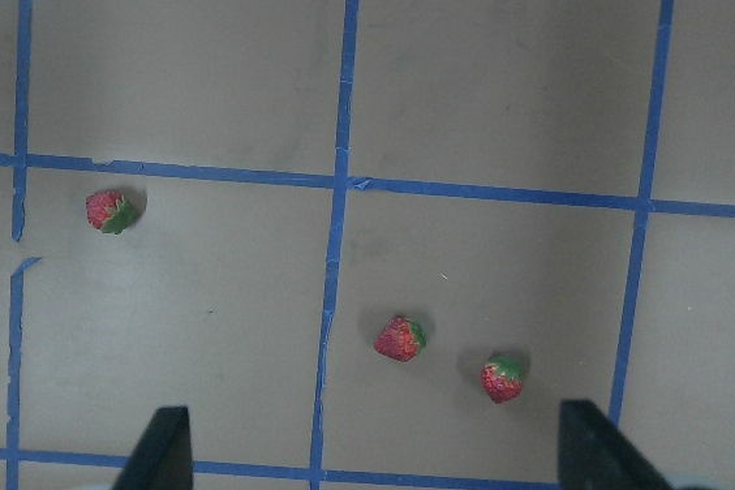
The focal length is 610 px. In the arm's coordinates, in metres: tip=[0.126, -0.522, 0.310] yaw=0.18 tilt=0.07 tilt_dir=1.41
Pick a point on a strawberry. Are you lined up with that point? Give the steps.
Strawberry: pixel (399, 342)
Going straight down, the gripper lands at: (336, 258)
Offset right in the image ≈ 0.044 m
Offset up in the image ≈ -0.060 m
Image right, in the arm's axes = (cos(yaw), sin(yaw)) = (cos(0.18), sin(0.18)) = (0.984, 0.179)
Image up, in the arm's axes = (-sin(yaw), cos(yaw)) = (-0.179, 0.984)
Move = offset right × image right + offset up × image up = 0.044 × (0.984, 0.179) + (-0.060) × (-0.179, 0.984) = (0.054, -0.051) m
Target = tip + move = (0.126, -0.522) + (0.054, -0.051) = (0.180, -0.573) m
Length of the move = √(0.054² + (-0.051)²) = 0.074 m
Lined up (within 0.02 m)? 0.074 ≥ 0.02, so no
